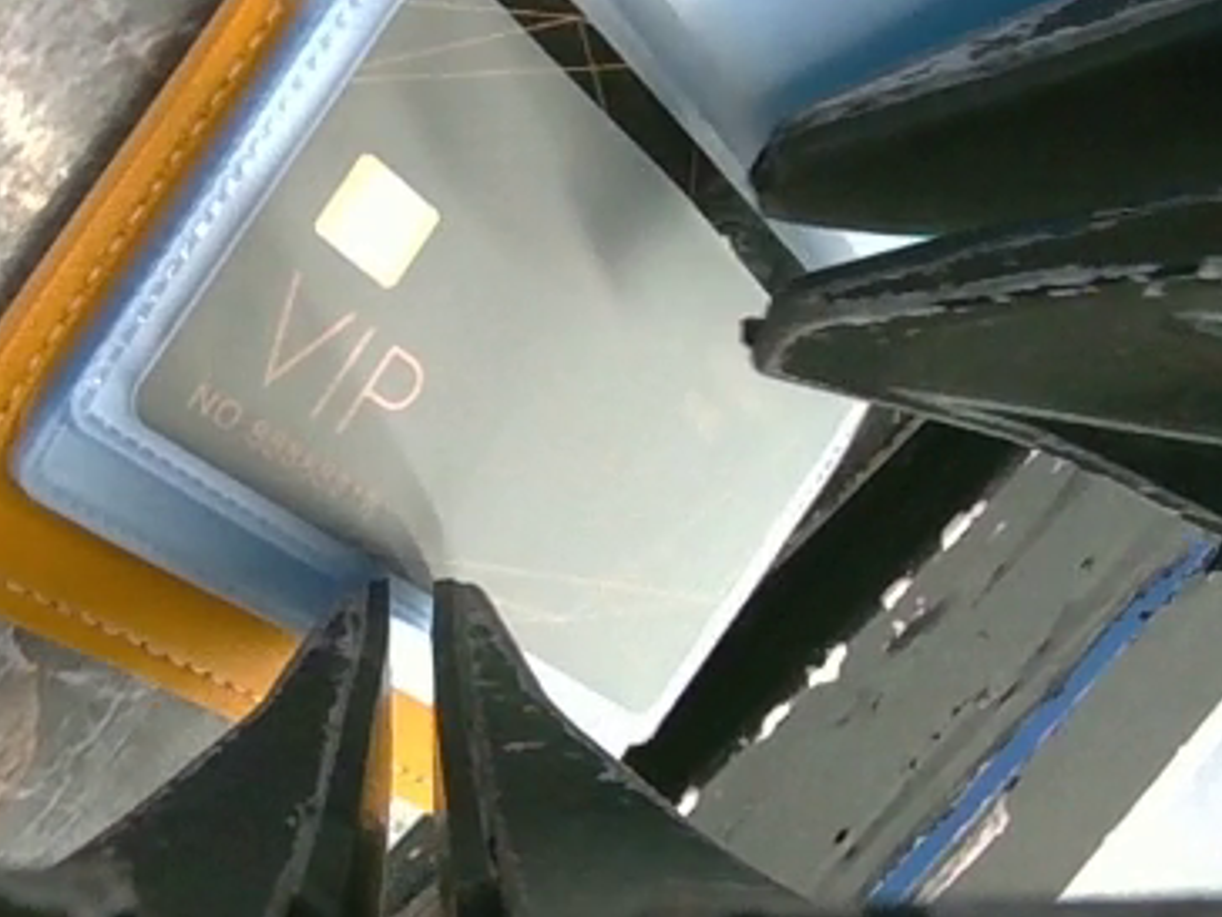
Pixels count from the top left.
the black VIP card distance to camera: 0.142 m
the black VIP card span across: 0.052 m
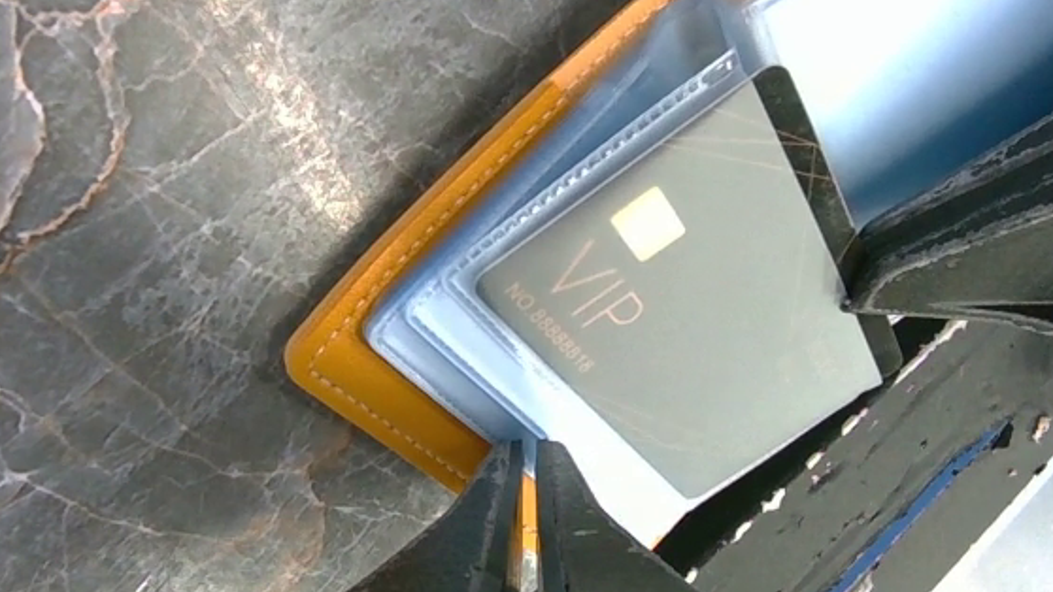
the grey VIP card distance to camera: 0.131 m
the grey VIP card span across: 0.048 m
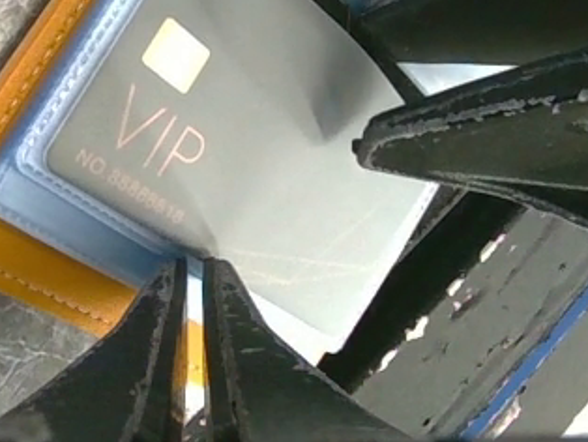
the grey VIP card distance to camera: 0.140 m
